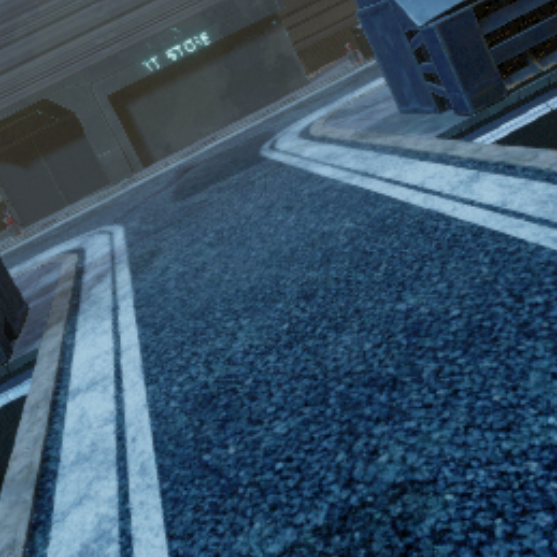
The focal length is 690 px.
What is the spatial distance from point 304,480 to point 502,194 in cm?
313

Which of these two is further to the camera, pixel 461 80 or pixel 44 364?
pixel 461 80

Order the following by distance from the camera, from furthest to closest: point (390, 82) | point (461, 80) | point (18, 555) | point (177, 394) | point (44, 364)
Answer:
point (390, 82) → point (461, 80) → point (44, 364) → point (177, 394) → point (18, 555)

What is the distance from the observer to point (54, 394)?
612 centimetres

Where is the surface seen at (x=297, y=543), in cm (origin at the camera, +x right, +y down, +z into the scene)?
(6, 110, 322)

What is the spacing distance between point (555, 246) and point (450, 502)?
2.12m

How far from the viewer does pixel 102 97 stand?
17050 mm

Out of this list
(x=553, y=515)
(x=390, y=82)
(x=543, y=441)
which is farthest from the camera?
(x=390, y=82)

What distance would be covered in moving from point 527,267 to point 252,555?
2396 mm

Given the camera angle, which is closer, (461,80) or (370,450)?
(370,450)

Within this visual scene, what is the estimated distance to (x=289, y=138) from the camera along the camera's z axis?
1244cm

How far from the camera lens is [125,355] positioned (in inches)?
242

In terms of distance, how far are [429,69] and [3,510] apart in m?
6.76

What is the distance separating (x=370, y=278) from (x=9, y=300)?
529 centimetres

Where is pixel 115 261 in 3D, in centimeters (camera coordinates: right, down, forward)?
(-235, -29, 973)

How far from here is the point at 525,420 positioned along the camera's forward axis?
3.28m

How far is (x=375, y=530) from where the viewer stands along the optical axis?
122 inches

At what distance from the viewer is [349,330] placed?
4.74 meters

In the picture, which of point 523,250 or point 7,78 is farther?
point 7,78

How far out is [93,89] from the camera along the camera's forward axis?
55.6ft

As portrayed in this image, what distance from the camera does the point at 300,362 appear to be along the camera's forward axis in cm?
465

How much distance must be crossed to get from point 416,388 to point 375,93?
32.0 ft

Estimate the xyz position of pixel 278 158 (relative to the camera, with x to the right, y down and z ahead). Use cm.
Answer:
(-2, -203, 1121)
